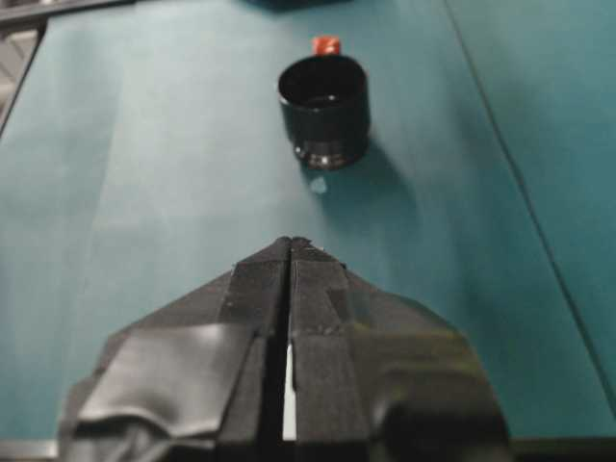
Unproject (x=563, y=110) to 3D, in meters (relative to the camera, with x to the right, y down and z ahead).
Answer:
(0.210, -0.129, 0.515)

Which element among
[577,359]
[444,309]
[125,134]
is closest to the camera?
[577,359]

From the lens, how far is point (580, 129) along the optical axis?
1.628 ft

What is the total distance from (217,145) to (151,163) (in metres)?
0.061

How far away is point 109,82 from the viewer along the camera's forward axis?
64.8cm

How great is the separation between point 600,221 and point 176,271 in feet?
1.021

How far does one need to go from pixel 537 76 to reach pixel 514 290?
25.3cm

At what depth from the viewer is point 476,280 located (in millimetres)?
409

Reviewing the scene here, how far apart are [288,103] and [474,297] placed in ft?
0.679

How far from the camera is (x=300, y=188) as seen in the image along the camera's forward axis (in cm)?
49.4

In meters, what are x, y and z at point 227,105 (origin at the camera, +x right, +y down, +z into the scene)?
(-0.090, -0.150, 0.586)

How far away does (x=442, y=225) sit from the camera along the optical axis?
44.6cm

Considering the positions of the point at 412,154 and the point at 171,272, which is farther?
the point at 412,154

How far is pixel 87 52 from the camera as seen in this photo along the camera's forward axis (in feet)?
2.290

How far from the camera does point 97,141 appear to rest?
578mm

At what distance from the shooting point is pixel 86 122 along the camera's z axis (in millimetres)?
602

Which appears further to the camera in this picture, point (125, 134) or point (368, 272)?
point (125, 134)

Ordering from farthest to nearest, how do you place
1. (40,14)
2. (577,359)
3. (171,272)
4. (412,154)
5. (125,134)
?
(40,14), (125,134), (412,154), (171,272), (577,359)

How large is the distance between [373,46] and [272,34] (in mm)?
121

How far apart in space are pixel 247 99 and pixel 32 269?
255 millimetres

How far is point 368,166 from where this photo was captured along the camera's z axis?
500 mm

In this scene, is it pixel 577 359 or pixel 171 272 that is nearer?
pixel 577 359

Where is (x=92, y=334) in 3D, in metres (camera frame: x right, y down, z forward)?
(-0.161, 0.053, 0.424)
